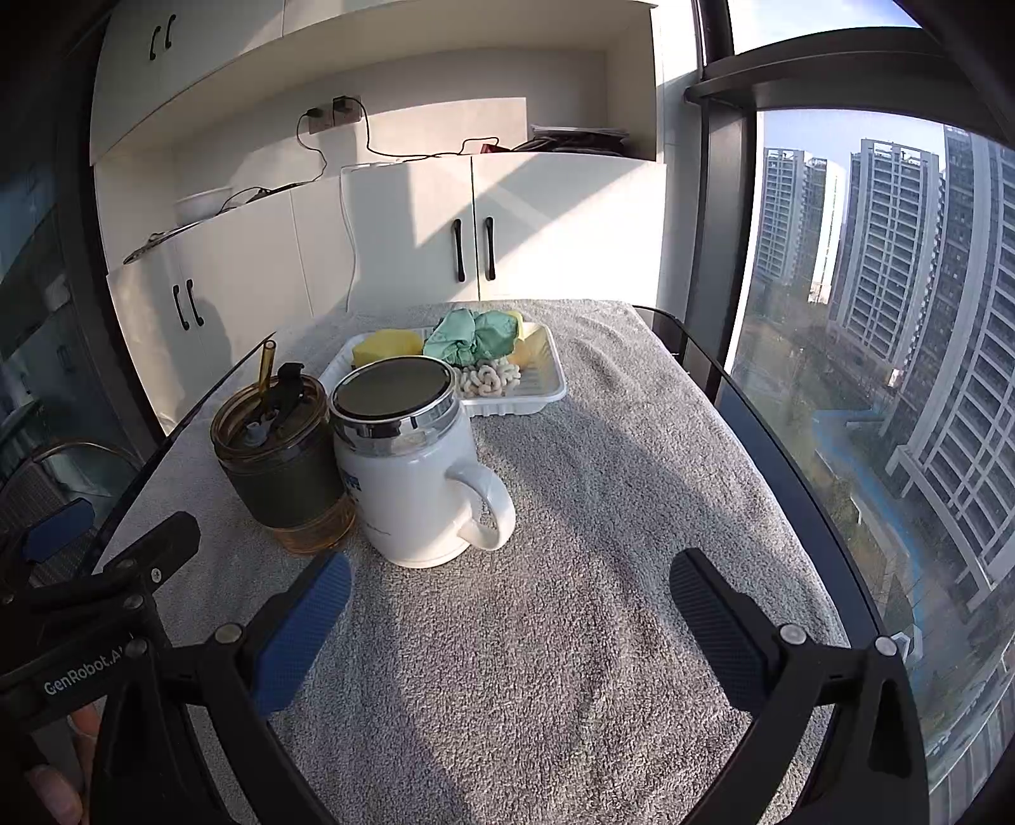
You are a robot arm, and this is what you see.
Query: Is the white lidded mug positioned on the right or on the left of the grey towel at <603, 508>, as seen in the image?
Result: Left.
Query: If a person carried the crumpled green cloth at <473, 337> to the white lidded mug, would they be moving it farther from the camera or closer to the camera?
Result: Closer.
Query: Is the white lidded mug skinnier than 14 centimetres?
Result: Yes.
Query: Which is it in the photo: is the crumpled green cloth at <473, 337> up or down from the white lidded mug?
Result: Up.
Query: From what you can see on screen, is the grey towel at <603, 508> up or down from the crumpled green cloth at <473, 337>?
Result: Down.
